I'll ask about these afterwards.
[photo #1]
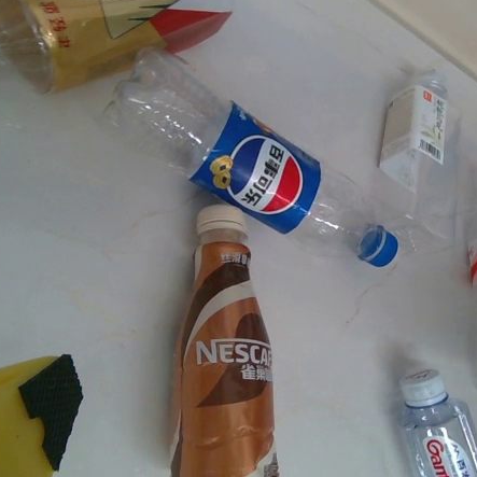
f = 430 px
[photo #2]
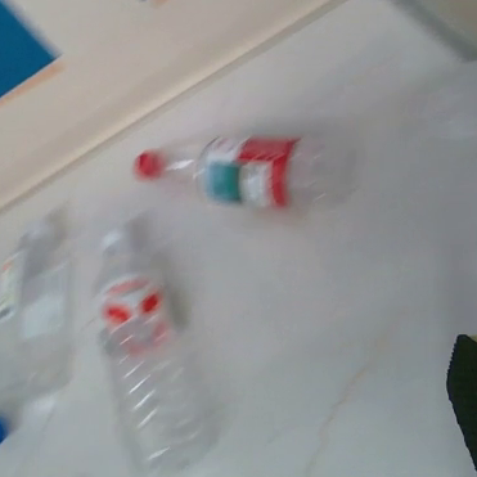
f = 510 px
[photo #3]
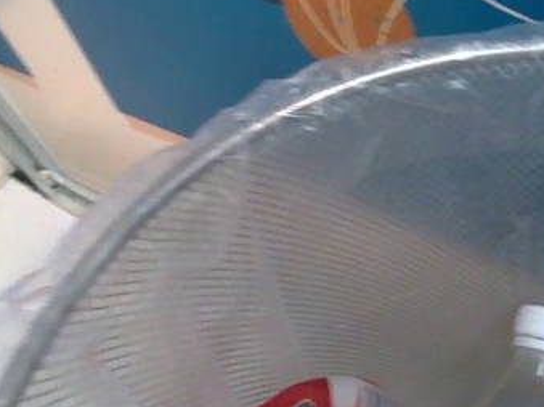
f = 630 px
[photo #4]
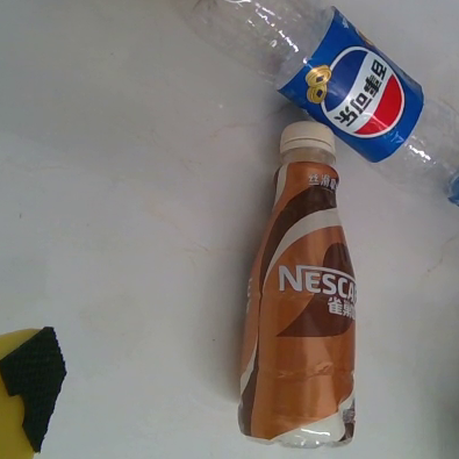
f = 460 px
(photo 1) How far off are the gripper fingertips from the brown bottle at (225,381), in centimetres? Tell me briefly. Roughly 13.0 cm.
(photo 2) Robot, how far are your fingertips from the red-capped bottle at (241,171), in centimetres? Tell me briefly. Roughly 37.6 cm.
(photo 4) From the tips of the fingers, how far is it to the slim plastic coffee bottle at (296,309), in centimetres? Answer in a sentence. That's about 11.6 cm.
